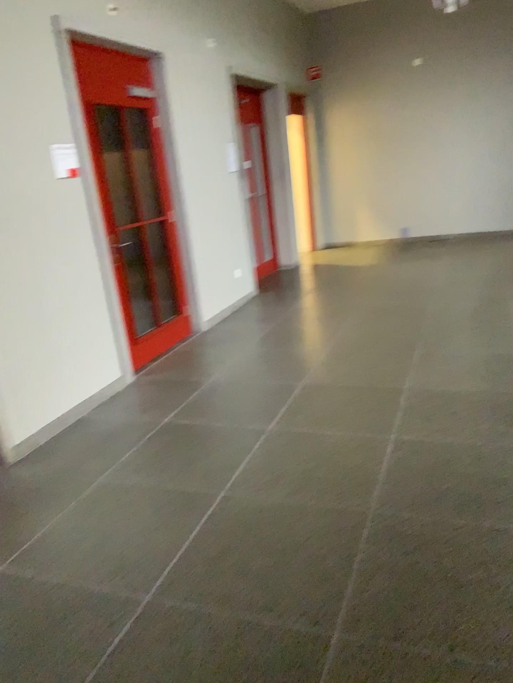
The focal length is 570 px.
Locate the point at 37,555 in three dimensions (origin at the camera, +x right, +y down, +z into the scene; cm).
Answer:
(-90, 91, 234)

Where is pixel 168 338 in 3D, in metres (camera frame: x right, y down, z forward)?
(-0.76, 0.04, 4.93)

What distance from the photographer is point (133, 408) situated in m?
3.78

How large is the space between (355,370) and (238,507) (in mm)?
1747

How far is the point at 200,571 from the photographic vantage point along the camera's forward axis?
2148 mm

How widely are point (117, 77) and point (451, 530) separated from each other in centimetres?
395

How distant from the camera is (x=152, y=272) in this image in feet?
16.0

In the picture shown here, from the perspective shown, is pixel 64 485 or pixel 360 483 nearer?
pixel 360 483

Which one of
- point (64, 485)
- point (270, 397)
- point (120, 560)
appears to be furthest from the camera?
point (270, 397)

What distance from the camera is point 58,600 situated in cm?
207

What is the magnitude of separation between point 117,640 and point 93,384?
2.30m

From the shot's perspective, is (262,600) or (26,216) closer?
(262,600)

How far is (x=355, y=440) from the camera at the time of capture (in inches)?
119

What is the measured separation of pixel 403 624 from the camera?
1805 mm

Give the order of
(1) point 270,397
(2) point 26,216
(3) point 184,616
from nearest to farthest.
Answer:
(3) point 184,616 → (2) point 26,216 → (1) point 270,397

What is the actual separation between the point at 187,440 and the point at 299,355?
59.2 inches

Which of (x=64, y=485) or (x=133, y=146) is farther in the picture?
(x=133, y=146)

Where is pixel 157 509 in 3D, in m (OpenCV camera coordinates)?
(-0.44, 0.80, 2.58)

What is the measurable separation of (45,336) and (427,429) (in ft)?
7.63

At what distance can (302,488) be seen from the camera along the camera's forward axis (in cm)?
263

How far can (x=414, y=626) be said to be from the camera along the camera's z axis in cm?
179

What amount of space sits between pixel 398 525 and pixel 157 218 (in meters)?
3.50

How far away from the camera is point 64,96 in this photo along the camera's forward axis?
12.0 feet
